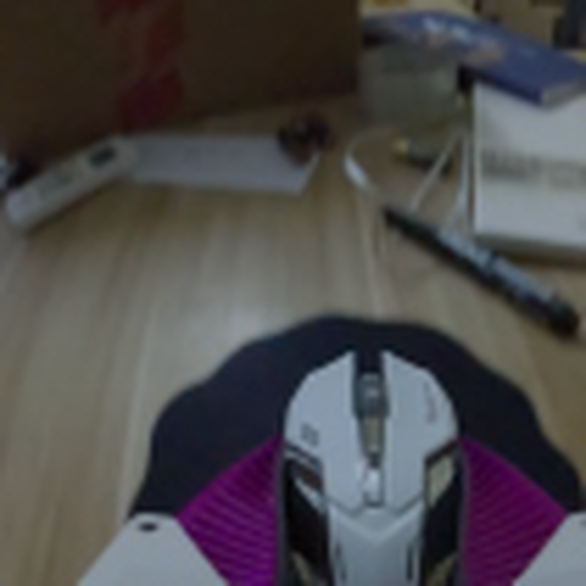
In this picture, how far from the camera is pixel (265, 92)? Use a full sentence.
Pixel (265, 92) sits 0.467 m from the camera.

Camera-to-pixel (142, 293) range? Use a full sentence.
The depth at pixel (142, 293) is 0.311 m.

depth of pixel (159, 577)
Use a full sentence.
In camera coordinates, pixel (159, 577) has a depth of 0.079 m.

